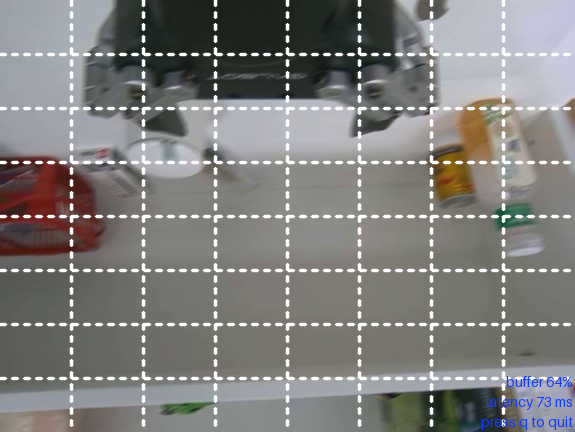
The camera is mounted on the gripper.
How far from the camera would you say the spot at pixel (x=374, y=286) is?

648 mm, roughly.

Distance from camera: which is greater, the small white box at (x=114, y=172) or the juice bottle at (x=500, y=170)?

The small white box lies farther out.

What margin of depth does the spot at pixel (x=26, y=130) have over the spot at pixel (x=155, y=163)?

Roughly 95 mm farther from the camera.

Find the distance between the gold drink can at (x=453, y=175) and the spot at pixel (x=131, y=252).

I get 587 mm.

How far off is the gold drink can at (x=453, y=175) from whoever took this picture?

About 559 mm.

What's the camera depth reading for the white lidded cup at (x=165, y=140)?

The white lidded cup at (x=165, y=140) sits about 363 mm away.

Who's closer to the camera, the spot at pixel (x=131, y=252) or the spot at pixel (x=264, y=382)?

That's the spot at pixel (x=264, y=382).

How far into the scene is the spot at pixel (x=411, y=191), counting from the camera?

Its depth is about 714 mm.

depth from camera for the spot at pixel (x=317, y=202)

Maybe 706 mm.

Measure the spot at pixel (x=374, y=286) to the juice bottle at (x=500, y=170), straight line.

I'd say 304 mm.

